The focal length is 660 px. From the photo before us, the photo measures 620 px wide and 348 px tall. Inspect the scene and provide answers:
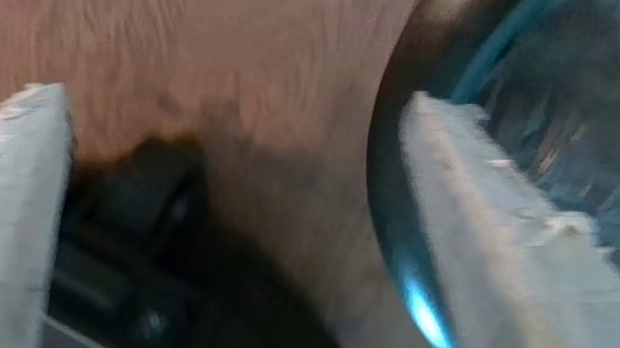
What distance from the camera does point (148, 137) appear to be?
0.652m

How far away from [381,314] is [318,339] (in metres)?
0.080

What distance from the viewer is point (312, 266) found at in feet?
2.233

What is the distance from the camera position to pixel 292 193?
63.6cm

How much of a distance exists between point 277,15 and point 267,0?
15 millimetres

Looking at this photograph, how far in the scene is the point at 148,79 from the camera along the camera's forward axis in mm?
613

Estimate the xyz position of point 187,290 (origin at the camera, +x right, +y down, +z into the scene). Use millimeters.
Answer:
(-93, 88, 490)

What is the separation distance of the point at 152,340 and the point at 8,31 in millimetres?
378

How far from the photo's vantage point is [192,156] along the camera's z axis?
645 millimetres

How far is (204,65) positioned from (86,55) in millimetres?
131

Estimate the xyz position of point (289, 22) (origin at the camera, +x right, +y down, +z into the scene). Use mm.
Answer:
(-19, -123, 539)

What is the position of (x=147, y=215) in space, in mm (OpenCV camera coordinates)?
(-136, 35, 533)

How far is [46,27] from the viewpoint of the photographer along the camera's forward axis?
0.615m

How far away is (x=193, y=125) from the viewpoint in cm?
62.7

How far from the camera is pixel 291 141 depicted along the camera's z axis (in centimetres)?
60.3

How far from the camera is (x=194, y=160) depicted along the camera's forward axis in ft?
1.943
